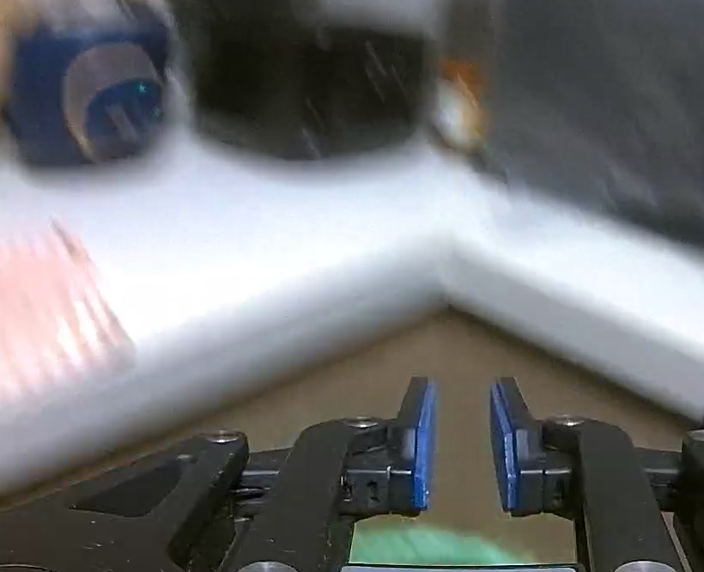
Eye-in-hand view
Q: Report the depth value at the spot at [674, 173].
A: About 55 centimeters.
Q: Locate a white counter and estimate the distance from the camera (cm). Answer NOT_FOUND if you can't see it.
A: [300, 220], 64 centimeters
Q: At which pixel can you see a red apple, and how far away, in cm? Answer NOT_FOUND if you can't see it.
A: NOT_FOUND
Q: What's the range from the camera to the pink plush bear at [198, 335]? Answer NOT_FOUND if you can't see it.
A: NOT_FOUND
